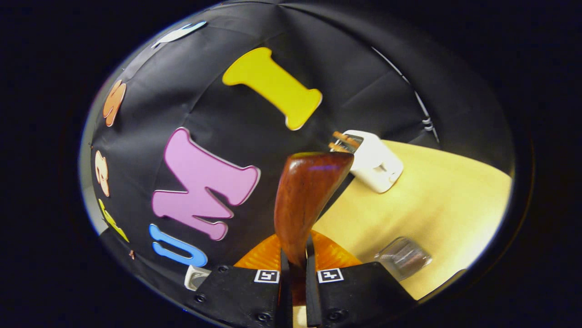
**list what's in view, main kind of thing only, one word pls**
Letters

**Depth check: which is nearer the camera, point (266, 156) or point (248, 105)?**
Point (248, 105)

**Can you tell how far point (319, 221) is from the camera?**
61.5cm

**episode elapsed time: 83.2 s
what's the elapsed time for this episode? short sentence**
The elapsed time is 83.2 s.

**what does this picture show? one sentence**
A gripper holds a glossy brown object in front of a black backdrop with colorful letters, with a white object and a translucent grey one on a pale yellow surface.

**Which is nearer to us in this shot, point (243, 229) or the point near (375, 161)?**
The point near (375, 161)

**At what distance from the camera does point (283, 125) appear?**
42.8cm

